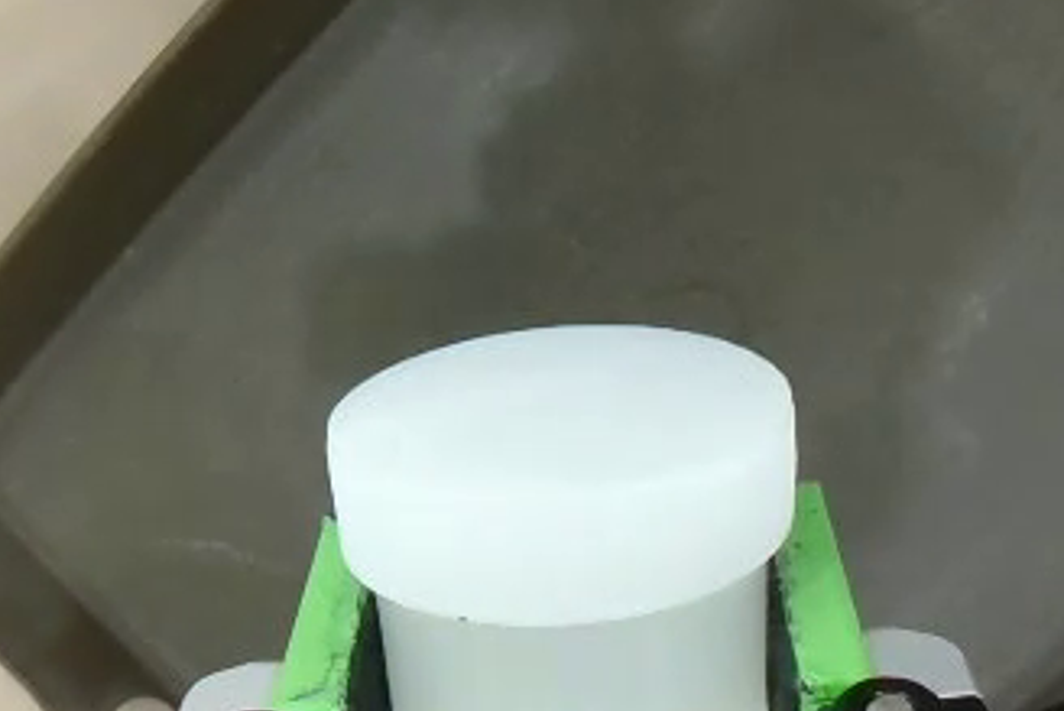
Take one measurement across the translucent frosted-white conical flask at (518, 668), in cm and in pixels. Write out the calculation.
Physical size ≈ 4.2 cm
Opposite edges: (386, 670), (762, 667)
Size in the image = sqrt((762 - 386)^2 + (670 - 667)^2) = 376 px
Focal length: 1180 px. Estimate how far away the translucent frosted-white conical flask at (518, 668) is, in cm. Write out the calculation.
Distance = focal length * physical size / size in the image = 1180 * 4.2 / 376 = 13.2 cm
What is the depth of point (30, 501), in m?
0.299
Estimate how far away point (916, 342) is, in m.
0.273
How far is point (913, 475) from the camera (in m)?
0.279
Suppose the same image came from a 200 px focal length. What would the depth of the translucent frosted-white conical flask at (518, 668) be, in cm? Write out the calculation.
Distance = focal length * physical size / size in the image = 200 * 4.2 / 376 = 2.2 cm
